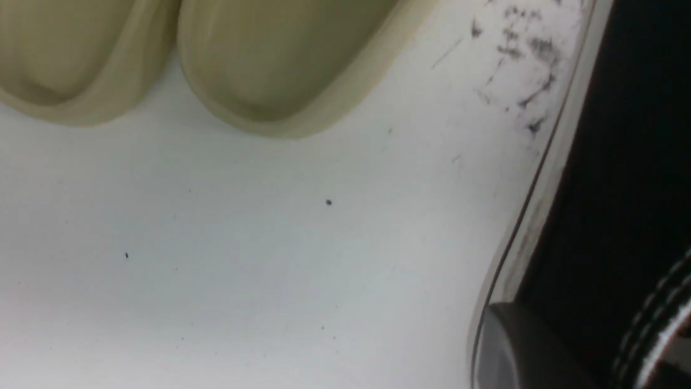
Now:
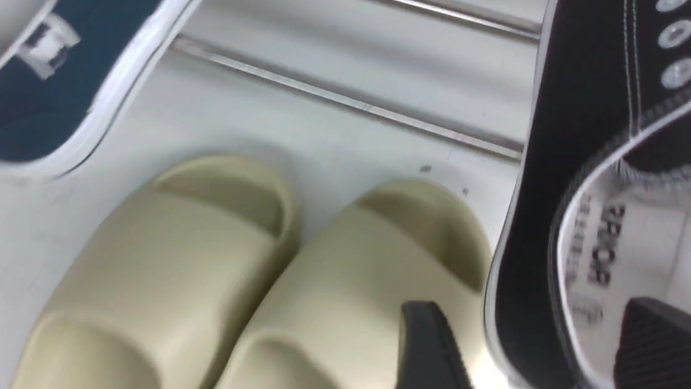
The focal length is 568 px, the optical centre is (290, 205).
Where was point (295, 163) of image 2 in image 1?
out of view
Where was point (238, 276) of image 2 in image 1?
out of view
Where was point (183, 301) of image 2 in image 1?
out of view
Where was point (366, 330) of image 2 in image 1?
out of view
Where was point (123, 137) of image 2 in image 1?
out of view
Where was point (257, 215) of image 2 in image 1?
out of view
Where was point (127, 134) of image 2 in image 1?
out of view
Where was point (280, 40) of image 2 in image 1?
out of view
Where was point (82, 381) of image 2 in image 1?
out of view
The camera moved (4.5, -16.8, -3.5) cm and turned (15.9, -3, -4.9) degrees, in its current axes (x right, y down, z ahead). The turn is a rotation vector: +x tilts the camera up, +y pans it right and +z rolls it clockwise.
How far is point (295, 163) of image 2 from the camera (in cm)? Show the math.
Same point in image 1: out of view, so can't triangulate
Depth by eye: about 33.4 cm
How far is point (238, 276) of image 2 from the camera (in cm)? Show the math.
Same point in image 1: out of view, so can't triangulate
Depth by eye: about 28.5 cm
